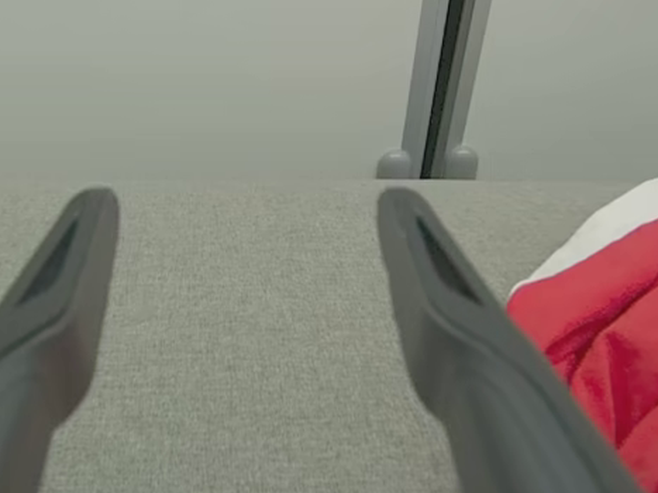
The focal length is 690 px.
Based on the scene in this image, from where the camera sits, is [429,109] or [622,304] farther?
[429,109]

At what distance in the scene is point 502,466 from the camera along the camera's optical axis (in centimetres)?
7.0

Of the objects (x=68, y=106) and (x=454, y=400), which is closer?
(x=454, y=400)

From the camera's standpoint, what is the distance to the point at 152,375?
28.6cm

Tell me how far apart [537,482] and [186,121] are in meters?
0.765

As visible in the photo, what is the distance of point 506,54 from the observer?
81.7cm

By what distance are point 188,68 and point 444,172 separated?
34.2 centimetres

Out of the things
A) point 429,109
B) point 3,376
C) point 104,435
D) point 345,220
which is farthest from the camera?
point 429,109

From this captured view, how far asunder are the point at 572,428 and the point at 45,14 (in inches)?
29.96

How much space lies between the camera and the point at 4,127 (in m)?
0.756

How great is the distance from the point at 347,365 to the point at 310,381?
0.065 feet

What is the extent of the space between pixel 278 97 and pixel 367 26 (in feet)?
0.426

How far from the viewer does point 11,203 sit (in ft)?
1.384

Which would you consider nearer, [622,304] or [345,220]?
[622,304]

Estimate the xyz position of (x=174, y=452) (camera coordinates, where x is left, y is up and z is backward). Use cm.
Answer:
(5.8, -7.7, -25.4)

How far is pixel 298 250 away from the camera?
1.266ft

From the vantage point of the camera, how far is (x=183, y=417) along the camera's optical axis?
270 mm

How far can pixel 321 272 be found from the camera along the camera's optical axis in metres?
0.365

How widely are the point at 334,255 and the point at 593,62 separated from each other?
0.600m

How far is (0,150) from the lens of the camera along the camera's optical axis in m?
0.770

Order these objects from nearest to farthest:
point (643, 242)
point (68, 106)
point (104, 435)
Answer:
point (104, 435) → point (643, 242) → point (68, 106)

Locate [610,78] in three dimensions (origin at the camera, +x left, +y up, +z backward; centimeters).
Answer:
(-34.3, 20.9, -85.2)

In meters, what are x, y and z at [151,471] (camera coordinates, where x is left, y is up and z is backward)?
(0.065, -0.081, -0.247)
